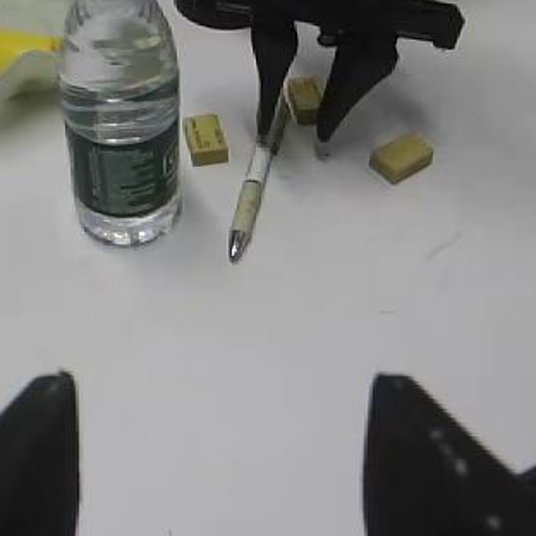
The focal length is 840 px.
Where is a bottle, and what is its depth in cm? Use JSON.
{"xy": [119, 59], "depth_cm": 36.6}
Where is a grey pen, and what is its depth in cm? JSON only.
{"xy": [248, 205], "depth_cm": 47.3}
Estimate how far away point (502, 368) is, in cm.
40.8
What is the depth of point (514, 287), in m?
0.44
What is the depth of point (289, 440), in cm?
38.0
